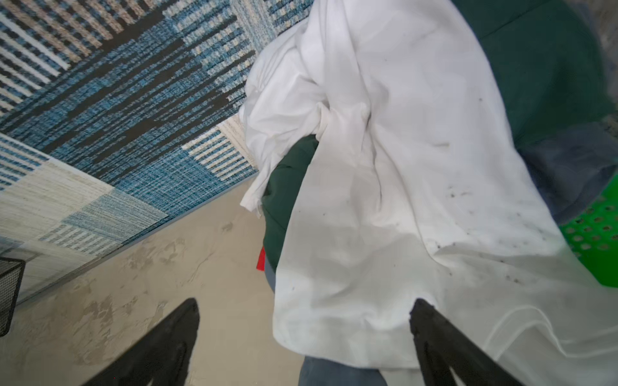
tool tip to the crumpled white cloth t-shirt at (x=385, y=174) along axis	15 cm
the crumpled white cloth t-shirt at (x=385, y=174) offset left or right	right by 9 cm
